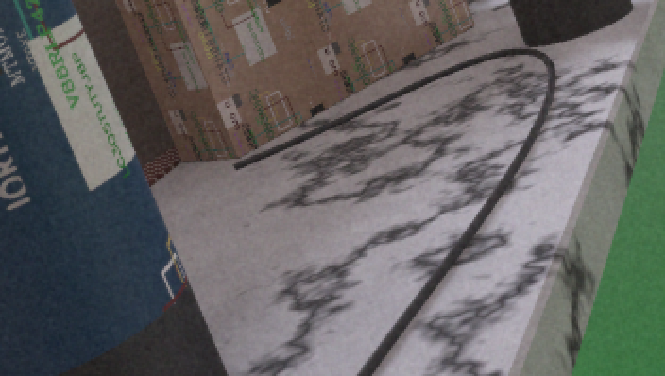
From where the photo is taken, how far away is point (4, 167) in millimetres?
375

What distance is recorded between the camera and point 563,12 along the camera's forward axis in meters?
0.733

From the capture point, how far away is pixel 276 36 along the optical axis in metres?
0.780

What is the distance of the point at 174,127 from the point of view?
79.9cm

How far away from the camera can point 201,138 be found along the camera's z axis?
2.568 ft

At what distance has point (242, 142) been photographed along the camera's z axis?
765 millimetres

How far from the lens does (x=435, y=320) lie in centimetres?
43.8
